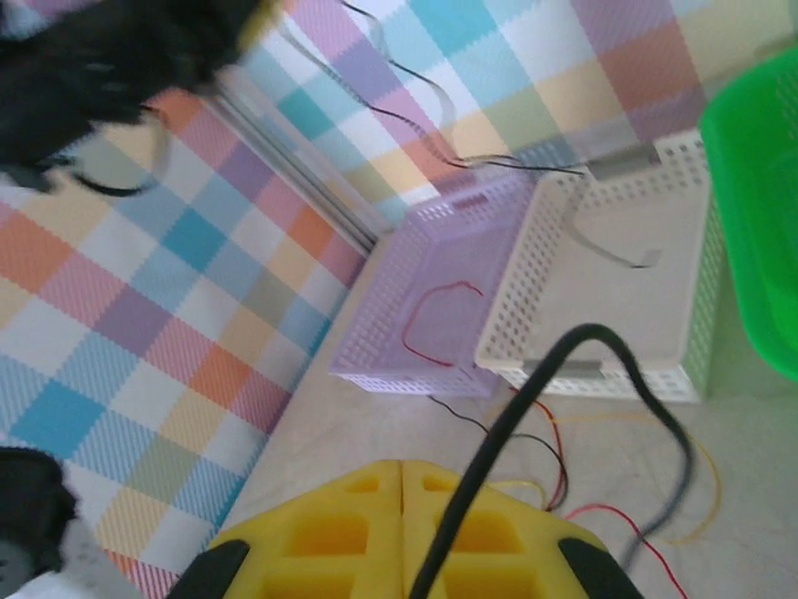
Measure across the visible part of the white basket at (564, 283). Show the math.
True size ≈ 21.6 cm
Edges: (513, 249), (721, 269)
Size in pixels = sqrt((721 - 513)^2 + (269 - 249)^2) = 209 px
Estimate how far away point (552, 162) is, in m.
0.741
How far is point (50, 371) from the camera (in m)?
0.707
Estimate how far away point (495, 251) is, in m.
0.758
